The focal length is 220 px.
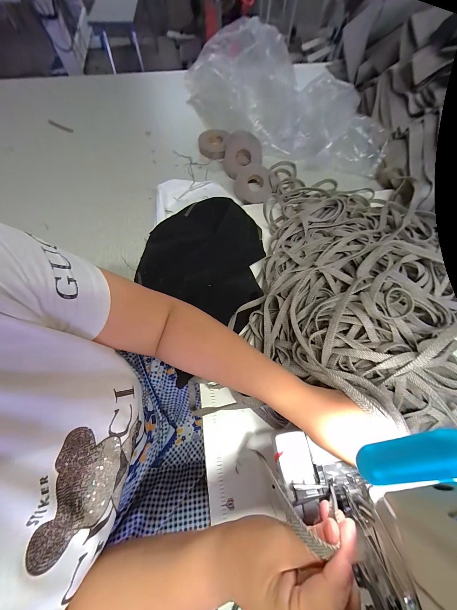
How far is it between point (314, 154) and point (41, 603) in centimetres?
80.6

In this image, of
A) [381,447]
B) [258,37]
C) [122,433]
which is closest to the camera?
[381,447]

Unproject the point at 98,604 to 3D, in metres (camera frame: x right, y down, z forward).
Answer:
(-0.126, 0.291, 0.211)

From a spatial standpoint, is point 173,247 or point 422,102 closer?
point 173,247

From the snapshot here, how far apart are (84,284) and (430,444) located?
0.307 m

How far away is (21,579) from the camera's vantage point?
0.167 m

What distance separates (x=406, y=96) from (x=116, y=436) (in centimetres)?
90.7

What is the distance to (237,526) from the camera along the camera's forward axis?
0.656 ft

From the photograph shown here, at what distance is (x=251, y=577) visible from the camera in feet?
0.553

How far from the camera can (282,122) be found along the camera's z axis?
590 millimetres

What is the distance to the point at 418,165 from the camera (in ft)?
1.661

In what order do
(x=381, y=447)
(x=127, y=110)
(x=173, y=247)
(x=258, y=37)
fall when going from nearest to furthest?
(x=381, y=447)
(x=173, y=247)
(x=258, y=37)
(x=127, y=110)

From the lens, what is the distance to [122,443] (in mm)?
260

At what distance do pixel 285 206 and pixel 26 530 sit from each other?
1.876 ft

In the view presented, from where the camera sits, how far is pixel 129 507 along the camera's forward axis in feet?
1.302

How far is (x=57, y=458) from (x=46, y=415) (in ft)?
0.146

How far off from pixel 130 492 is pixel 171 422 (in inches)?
5.40

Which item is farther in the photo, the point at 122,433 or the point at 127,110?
the point at 127,110

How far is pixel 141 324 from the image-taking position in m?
0.293

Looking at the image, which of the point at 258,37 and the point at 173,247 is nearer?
the point at 173,247

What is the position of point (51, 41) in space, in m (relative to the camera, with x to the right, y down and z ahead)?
(-1.204, -1.788, 1.478)

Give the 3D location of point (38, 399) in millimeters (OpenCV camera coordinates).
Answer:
(-155, 77, 177)

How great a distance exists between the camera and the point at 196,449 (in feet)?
1.536
